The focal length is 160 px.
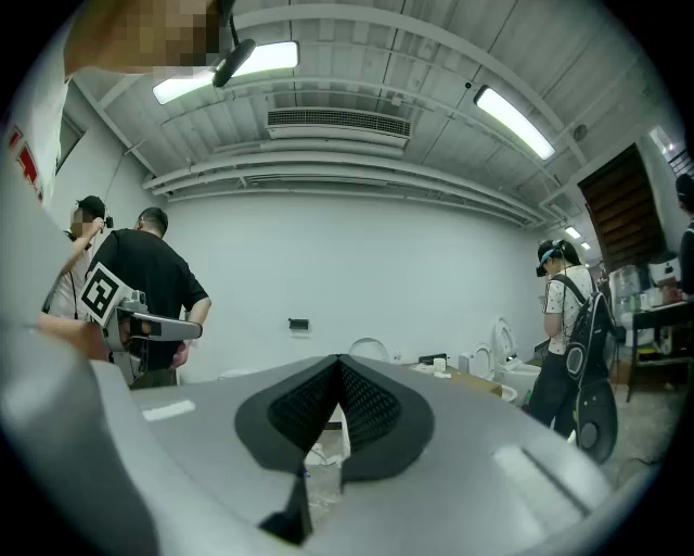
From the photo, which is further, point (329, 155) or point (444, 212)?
point (444, 212)

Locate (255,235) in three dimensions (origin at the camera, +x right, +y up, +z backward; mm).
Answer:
(-946, 430, -1587)

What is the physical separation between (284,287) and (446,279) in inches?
67.17

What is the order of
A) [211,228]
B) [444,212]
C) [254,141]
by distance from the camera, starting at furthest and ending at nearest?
[444,212] → [211,228] → [254,141]

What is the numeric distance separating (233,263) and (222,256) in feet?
0.551

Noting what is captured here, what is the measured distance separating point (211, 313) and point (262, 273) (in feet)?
2.258

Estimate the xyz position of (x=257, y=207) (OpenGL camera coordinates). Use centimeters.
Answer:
(-99.2, 77.1, -166.2)

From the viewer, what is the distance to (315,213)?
1.696m

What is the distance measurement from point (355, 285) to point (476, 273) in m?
1.553

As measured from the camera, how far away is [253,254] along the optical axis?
153.9 cm

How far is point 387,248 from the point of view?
1.676m

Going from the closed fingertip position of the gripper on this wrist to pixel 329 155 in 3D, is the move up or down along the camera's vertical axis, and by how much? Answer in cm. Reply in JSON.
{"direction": "up", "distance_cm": 114.2}

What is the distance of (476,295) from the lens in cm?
164.8

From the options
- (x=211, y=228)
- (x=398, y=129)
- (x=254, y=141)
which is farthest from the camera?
(x=211, y=228)

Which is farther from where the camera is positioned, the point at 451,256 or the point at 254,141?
the point at 451,256

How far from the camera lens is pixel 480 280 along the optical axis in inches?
66.97

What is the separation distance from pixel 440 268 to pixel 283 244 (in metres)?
1.711

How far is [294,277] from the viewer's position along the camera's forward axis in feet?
5.002

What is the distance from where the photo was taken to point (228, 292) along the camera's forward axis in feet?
4.704

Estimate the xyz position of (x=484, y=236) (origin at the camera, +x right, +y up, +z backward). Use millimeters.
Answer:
(1968, 559, -1874)

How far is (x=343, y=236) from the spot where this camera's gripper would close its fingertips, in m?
1.621

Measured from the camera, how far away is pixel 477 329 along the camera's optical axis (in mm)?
1555

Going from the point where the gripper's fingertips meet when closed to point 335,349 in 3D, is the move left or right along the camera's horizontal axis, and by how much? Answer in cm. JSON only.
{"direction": "left", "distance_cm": 7.6}

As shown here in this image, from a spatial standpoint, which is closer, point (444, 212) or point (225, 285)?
point (225, 285)

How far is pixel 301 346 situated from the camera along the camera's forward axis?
1.393m

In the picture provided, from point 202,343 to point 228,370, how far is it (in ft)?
1.298

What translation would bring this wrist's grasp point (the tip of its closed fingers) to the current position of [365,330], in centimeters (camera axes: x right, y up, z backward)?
(20.3, -45.6, -136.1)
